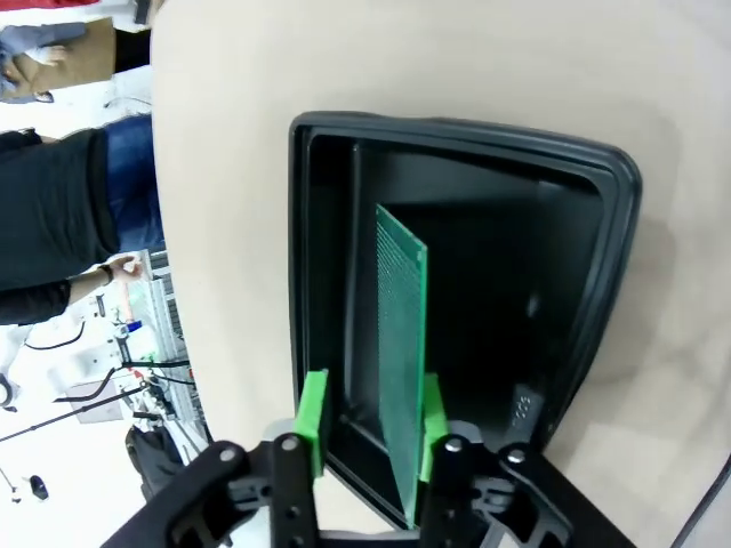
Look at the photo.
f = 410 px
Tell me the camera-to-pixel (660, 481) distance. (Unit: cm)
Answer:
~11.0 centimeters
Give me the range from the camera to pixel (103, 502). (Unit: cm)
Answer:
~211.1 centimeters
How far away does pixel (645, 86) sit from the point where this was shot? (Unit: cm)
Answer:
~8.9 centimeters
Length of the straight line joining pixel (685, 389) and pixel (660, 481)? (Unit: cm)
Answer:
~4.0 centimeters
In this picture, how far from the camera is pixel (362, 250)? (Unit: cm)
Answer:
~19.7 centimeters
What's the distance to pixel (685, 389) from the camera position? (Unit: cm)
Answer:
~10.0 centimeters
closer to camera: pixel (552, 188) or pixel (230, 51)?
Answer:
pixel (552, 188)
